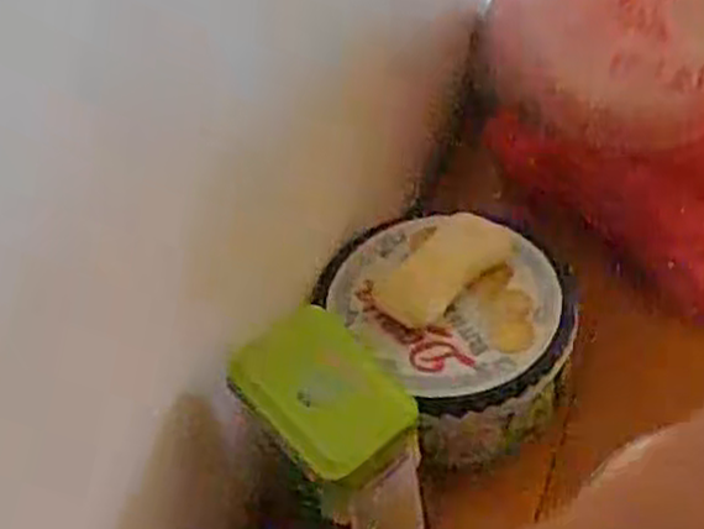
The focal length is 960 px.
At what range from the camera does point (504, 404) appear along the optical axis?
1.690 feet

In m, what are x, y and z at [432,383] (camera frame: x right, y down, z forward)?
(0.043, 0.063, 0.508)

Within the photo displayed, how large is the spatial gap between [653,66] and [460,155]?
164 millimetres

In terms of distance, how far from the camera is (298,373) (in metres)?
0.447

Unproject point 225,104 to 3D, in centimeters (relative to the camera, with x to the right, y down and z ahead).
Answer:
(-9.3, -11.9, 74.2)

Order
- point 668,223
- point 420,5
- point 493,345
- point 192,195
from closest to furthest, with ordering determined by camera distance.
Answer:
1. point 493,345
2. point 668,223
3. point 420,5
4. point 192,195

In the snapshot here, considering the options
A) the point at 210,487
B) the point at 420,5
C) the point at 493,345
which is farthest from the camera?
the point at 420,5

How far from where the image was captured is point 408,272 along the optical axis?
555 mm

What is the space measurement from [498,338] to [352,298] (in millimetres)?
86

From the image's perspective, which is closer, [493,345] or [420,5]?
[493,345]

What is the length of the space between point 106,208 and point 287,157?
14.4cm

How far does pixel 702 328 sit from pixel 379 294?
212 mm

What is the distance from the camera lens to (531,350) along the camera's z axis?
52.0cm

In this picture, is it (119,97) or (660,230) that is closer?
(660,230)

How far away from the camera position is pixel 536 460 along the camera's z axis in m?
0.535

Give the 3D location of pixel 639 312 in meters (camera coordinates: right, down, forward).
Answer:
(0.186, 0.030, 0.608)

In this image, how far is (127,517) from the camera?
0.473m

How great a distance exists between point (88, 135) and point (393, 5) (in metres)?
0.245

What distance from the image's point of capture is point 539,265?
1.846ft

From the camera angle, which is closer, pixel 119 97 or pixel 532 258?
pixel 532 258

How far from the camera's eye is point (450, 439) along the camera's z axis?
51.5cm

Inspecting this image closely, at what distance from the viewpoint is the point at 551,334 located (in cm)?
52.7

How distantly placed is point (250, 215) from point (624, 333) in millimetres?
339
